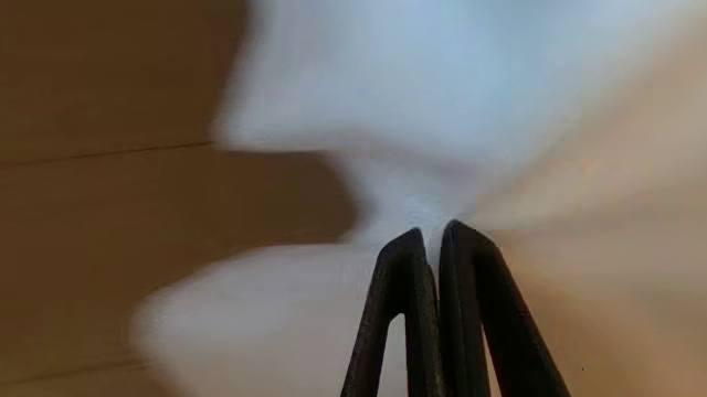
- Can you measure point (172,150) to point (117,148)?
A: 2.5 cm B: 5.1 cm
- B: 5.1 cm
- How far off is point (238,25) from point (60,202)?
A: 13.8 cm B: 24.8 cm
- B: 24.8 cm
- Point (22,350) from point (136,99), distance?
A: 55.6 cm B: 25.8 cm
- B: 25.8 cm
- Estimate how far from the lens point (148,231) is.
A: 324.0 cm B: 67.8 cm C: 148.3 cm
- B: 67.8 cm
